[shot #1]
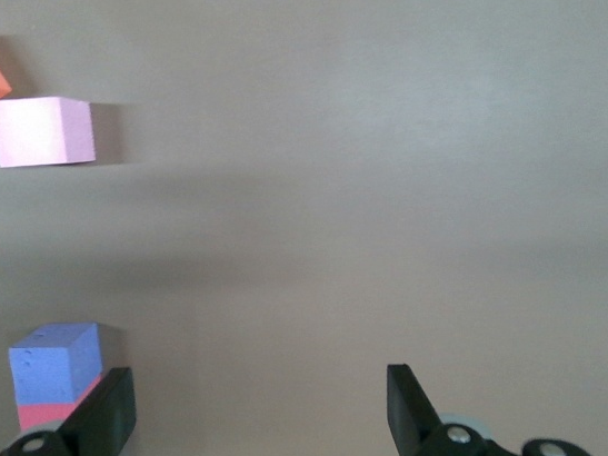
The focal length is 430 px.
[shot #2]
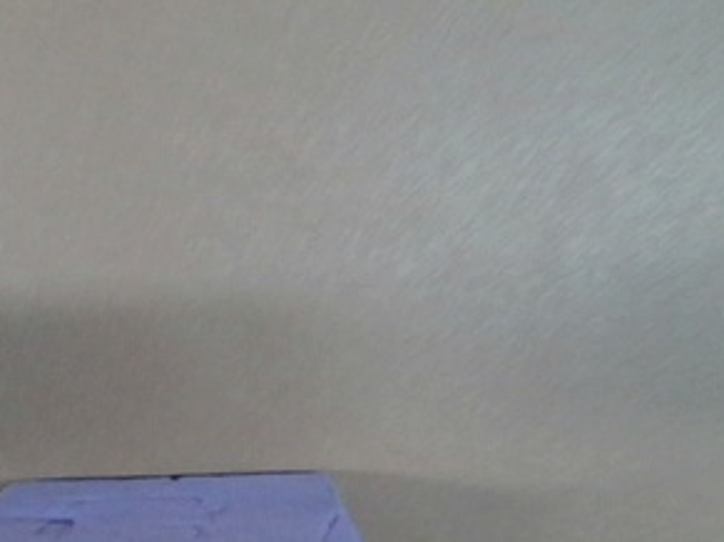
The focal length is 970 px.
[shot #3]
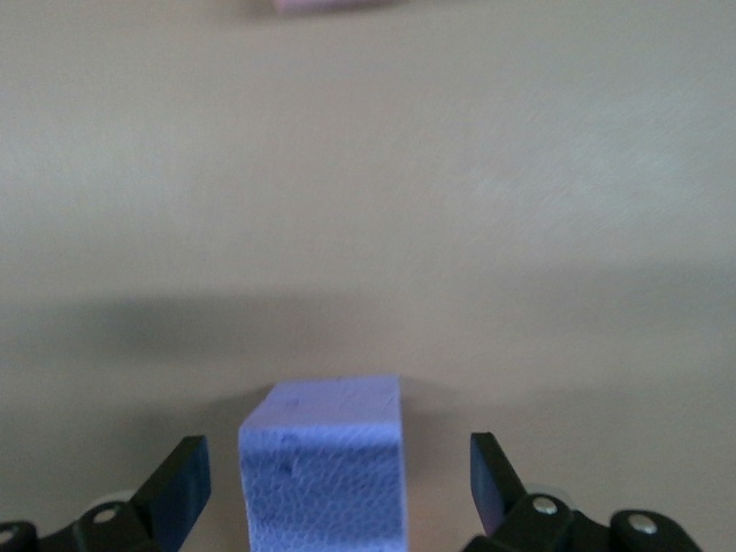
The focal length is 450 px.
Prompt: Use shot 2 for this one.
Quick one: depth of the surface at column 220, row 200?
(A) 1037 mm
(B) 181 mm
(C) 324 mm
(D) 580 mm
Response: (B)

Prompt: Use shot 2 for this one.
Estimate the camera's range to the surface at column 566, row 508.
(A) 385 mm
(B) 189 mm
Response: (B)

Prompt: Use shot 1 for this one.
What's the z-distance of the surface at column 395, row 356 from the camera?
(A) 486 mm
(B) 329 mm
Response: (A)

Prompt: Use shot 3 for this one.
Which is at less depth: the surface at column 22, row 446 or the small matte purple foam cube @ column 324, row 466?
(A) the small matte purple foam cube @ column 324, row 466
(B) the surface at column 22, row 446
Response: (A)

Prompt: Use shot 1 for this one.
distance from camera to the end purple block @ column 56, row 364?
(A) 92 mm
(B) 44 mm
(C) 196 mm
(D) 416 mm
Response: (D)

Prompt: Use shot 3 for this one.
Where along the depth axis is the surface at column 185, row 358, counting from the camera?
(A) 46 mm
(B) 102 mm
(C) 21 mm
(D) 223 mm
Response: (D)

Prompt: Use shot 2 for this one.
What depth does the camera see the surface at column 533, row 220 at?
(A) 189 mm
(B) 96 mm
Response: (A)

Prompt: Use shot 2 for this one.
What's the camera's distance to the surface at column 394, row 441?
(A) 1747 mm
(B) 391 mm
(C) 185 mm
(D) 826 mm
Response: (C)

